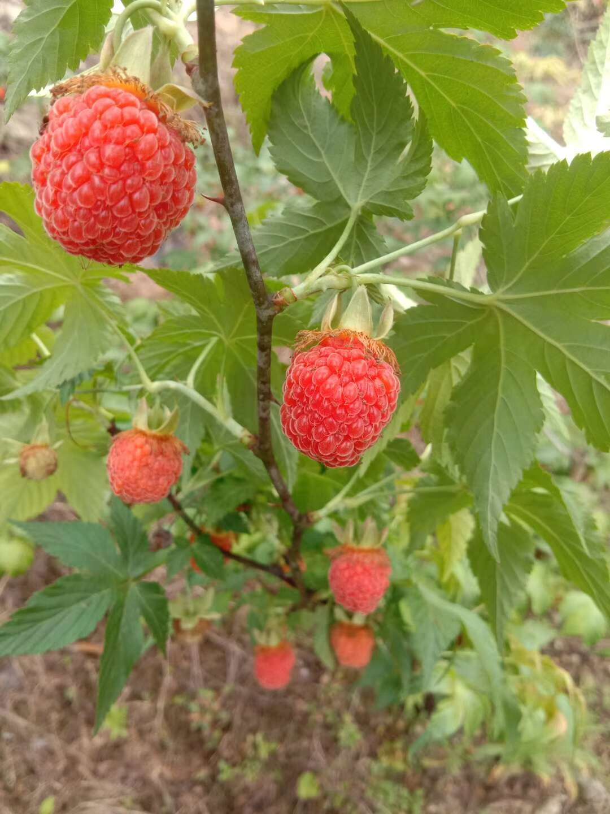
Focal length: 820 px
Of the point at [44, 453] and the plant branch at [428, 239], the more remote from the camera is the point at [44, 453].
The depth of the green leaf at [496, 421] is 5.1 in.
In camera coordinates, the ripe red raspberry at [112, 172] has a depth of 4.0 in.
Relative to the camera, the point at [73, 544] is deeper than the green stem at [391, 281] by 2.6 in.
